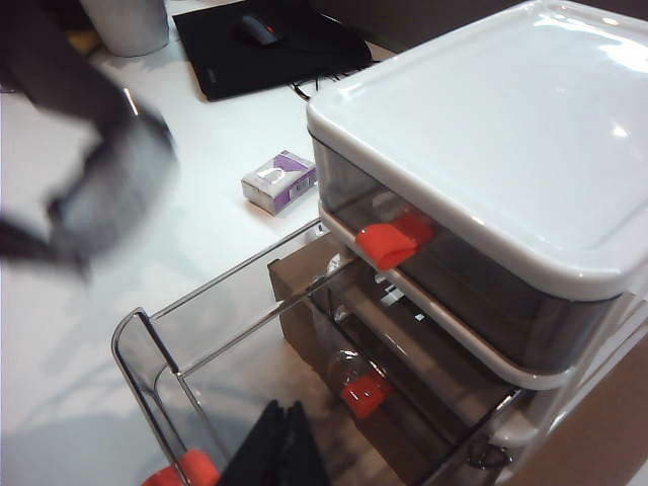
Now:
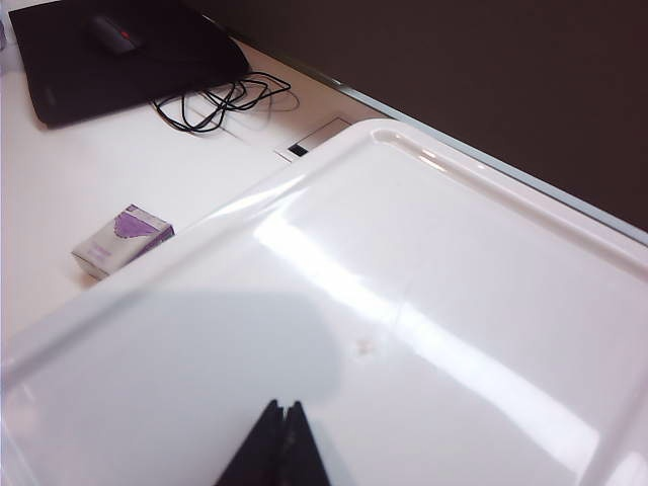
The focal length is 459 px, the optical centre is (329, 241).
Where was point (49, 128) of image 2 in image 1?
[210, 100]
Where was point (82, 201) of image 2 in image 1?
[241, 152]
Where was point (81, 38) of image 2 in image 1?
[232, 35]
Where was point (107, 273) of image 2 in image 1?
[270, 196]
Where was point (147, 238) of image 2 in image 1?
[299, 173]
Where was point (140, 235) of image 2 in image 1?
[293, 170]
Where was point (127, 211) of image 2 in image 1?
[282, 154]
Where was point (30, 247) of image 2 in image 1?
[204, 181]
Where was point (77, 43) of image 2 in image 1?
[229, 38]
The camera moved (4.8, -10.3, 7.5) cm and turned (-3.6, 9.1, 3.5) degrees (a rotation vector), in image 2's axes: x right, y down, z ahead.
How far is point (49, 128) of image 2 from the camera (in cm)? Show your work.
Match in image 1: (210, 100)
Lens distortion: small
Corrected for the turn = (210, 100) rotated by (3.6, -9.1, -3.5) degrees = (114, 69)
Parallax in x = 114 - 49 = 65 px
Pixels from centre = 114 - 329 = -215 px
Depth = (focal length · move right - pixels from centre · move ahead) / parallax = (459 · 4.8 - (-215) · 7.5) / 65 = (2203.2 - (-1612.5)) / 65 = 3815.7 / 65 = 58.7 cm
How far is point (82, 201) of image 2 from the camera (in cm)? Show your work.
Match in image 1: (241, 152)
Lens distortion: small
Corrected for the turn = (241, 152) rotated by (3.6, -9.1, -3.5) degrees = (154, 125)
Parallax in y = 125 - 201 = -76 px
Pixels from centre = 125 - 241 = -116 px
Depth = (focal length · move down - pixels from centre · move ahead) / parallax = (459 · (-10.3) - (-116) · 7.5) / (-76) = (-4727.7 - (-870)) / (-76) = -3857.7 / (-76) = 50.8 cm
